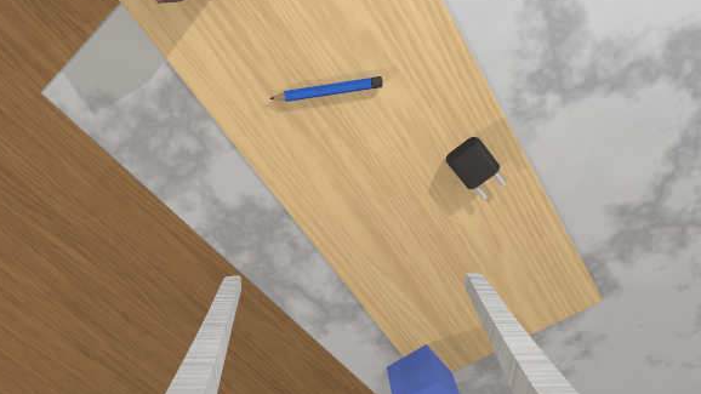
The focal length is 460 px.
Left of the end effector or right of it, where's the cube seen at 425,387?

right

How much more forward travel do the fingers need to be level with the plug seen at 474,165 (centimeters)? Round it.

I'd say 25 cm.

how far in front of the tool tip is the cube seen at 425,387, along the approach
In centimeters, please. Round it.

The cube seen at 425,387 is 22 cm ahead.

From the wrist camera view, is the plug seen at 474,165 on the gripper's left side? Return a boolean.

False

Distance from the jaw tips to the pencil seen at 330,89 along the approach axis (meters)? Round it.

Still 0.27 m.

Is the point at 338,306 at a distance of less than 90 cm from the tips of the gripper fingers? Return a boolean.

True

